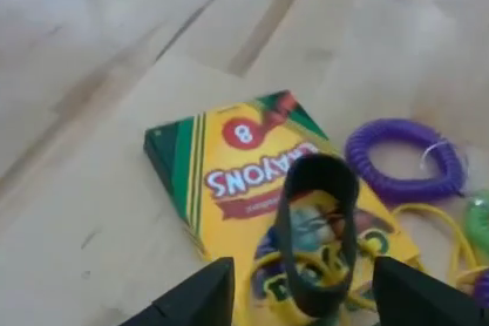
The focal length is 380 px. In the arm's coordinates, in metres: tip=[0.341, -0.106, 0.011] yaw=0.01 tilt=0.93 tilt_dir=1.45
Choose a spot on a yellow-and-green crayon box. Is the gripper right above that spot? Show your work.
Yellow-and-green crayon box: at (233, 176)
Going straight down, the gripper lands at: (299, 282)
Error right in the picture ≈ -0.022 m
Error up in the picture ≈ 0.045 m
Picture right, in the arm's axes = (cos(yaw), sin(yaw)) = (cos(0.01), sin(0.01)) = (1.000, 0.010)
Picture up, in the arm's axes = (-sin(yaw), cos(yaw)) = (-0.010, 1.000)
Move = error right × picture right + error up × picture up = -0.022 × (1.000, 0.010) + 0.045 × (-0.010, 1.000) = (-0.022, 0.045) m
Target = tip + move = (0.341, -0.106) + (-0.022, 0.045) = (0.319, -0.061) m
Length of the move = √((-0.022)² + 0.045²) = 0.050 m
Lined up (within 0.02 m)? 0.050 ≥ 0.02, so no
